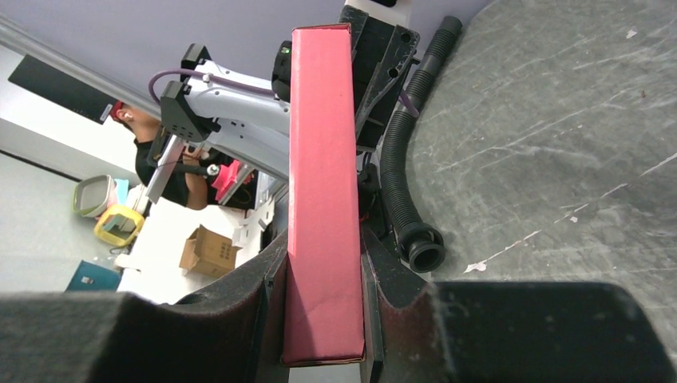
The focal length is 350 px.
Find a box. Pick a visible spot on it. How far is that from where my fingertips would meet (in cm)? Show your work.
Where the fingertips would meet: at (331, 233), depth ≈ 14.9 cm
Box: at (210, 251), depth ≈ 273.0 cm
Forward = object depth - fingertip depth = 273.0 - 14.9 = 258.1 cm
Right of the fingertips ≈ -105.7 cm
Down from the fingertips ≈ 47.1 cm
Straight-line distance = sqrt(forward^2 + right^2 + down^2) = sqrt(258.1^2 + (-105.7)^2 + 47.1^2) = 282.9 cm
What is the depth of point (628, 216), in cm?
35.7
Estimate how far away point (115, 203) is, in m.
2.84
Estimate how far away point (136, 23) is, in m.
0.70
